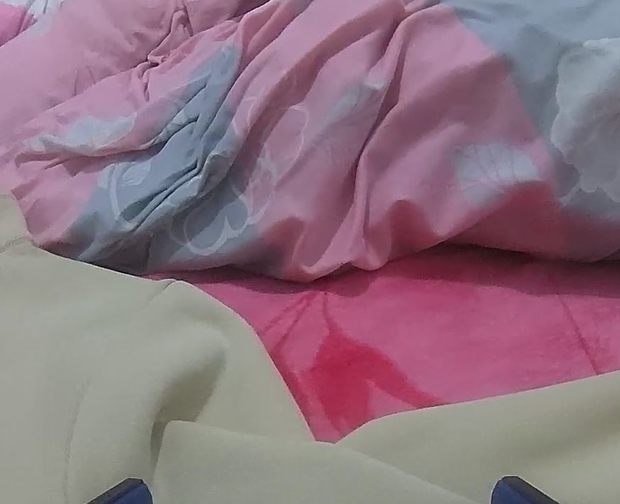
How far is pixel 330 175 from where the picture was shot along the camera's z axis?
279 millimetres

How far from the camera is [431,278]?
0.296 metres

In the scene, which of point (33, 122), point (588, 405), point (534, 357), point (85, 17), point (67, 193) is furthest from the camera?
point (85, 17)

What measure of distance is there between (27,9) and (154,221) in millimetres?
462

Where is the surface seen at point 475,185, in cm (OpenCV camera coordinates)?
(9.0, -3.9, 28.4)

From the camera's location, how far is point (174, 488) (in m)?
0.124

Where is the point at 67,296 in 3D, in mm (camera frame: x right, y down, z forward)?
(-121, 18, 248)

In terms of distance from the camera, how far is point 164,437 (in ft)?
0.475

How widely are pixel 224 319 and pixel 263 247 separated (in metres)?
0.074

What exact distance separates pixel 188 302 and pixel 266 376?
0.058 m

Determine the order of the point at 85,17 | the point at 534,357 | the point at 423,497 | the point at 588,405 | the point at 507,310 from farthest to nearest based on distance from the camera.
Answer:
the point at 85,17 → the point at 507,310 → the point at 534,357 → the point at 588,405 → the point at 423,497

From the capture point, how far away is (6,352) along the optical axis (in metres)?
0.204

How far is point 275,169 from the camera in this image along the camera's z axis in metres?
0.284

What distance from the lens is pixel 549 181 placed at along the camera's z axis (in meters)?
0.268

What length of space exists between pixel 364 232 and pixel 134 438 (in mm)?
173

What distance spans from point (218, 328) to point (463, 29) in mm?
242

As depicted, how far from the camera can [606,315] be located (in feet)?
0.855

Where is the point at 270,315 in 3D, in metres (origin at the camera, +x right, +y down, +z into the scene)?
(-0.019, 0.031, 0.259)

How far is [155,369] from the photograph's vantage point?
0.557ft

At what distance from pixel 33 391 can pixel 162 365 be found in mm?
54

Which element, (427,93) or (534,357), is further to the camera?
(427,93)

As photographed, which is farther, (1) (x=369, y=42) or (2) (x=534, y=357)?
(1) (x=369, y=42)

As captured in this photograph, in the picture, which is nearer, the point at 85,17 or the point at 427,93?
the point at 427,93
